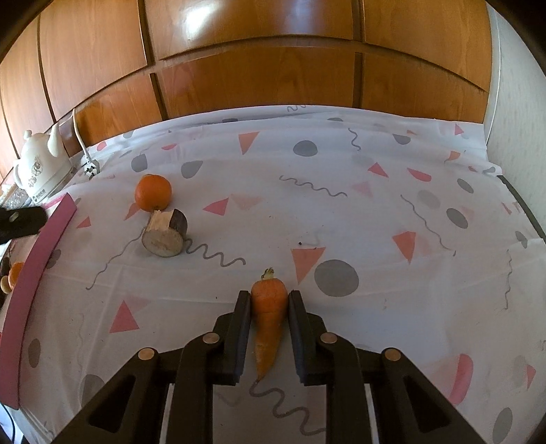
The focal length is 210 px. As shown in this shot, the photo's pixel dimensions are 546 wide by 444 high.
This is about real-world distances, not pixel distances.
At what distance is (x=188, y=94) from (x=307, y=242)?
37.9 cm

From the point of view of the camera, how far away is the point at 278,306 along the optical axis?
10.8 centimetres

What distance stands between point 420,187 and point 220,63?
378mm

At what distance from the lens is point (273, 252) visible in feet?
0.495

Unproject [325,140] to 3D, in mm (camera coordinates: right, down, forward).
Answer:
(66, -103, 249)

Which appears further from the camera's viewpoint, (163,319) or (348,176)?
(348,176)

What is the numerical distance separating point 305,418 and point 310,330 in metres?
0.051

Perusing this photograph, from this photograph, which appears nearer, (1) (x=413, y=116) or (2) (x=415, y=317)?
(2) (x=415, y=317)

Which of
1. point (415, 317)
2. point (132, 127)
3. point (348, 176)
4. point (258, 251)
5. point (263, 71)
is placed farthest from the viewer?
point (132, 127)

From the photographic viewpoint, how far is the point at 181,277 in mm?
139

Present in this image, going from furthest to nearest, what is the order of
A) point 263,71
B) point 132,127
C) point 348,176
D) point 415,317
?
1. point 132,127
2. point 263,71
3. point 348,176
4. point 415,317

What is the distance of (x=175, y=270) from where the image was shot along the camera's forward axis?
14.3cm

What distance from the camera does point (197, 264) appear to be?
0.483ft

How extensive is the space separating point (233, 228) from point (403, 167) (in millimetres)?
221

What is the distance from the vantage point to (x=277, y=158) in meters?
0.247

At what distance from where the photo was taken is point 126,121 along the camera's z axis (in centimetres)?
36.3

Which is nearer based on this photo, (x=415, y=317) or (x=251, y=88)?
(x=415, y=317)

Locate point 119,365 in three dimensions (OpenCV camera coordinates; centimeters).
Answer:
(-9.8, 8.8, 8.5)

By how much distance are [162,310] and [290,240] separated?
0.104 m

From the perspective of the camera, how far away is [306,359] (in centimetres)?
6.5

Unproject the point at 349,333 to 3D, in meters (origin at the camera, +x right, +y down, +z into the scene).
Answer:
(0.044, 0.062, 0.104)

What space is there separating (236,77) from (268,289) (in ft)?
1.245

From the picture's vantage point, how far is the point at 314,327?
0.276ft
